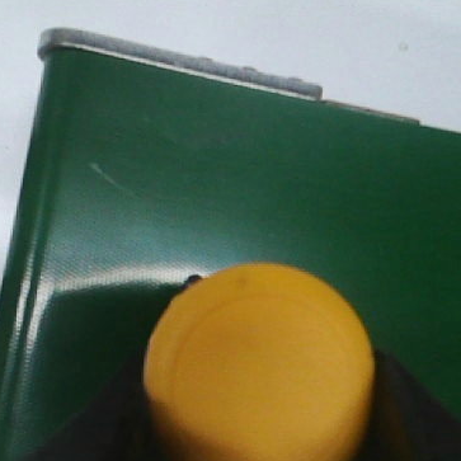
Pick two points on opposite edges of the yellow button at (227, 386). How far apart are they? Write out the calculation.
True size ≈ 4.0 cm
Opposite edges: (145, 386), (371, 386)
Size in pixels = 371 - 145 = 226 px
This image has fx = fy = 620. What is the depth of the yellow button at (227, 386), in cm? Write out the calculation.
Depth = focal length · true size / size in pixels = 620 · 4.0 / 226 = 11.0 cm
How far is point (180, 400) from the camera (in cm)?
10.7
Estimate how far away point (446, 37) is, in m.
0.28
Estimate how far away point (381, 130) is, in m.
0.19
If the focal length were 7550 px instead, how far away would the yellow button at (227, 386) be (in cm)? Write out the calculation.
Depth = focal length · true size / size in pixels = 7550 · 4.0 / 226 = 133.6 cm
